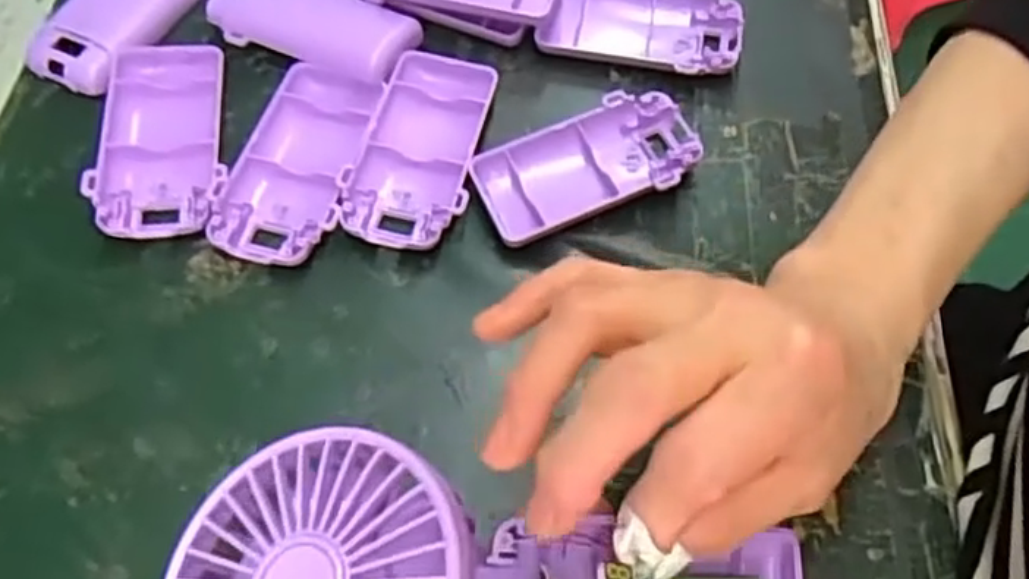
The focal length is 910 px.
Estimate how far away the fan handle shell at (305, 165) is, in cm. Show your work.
Endpoints: (327, 69), (258, 263)
Real span ≈ 8.5 cm
Span in pixels = √((327 − 258)² + (263 − 69)²) = 206 px
Distance from the camera = focal length × real span / span in pixels = 910 × 8.5 / 206 = 37.5 cm
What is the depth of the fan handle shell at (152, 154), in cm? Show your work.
Endpoints: (152, 45), (152, 240)
Real span ≈ 8.2 cm
Span in pixels = 240 − 45 = 195 px
Distance from the camera = focal length × real span / span in pixels = 910 × 8.2 / 195 = 38.3 cm
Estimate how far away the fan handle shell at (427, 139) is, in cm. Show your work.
Endpoints: (439, 55), (389, 249)
Real span ≈ 8.5 cm
Span in pixels = √((439 − 389)² + (249 − 55)²) = 200 px
Distance from the camera = focal length × real span / span in pixels = 910 × 8.5 / 200 = 38.7 cm
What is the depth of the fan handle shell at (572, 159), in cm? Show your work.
Endpoints: (482, 204), (687, 122)
Real span ≈ 9.4 cm
Span in pixels = √((687 − 482)² + (204 − 122)²) = 221 px
Distance from the camera = focal length × real span / span in pixels = 910 × 9.4 / 221 = 38.7 cm
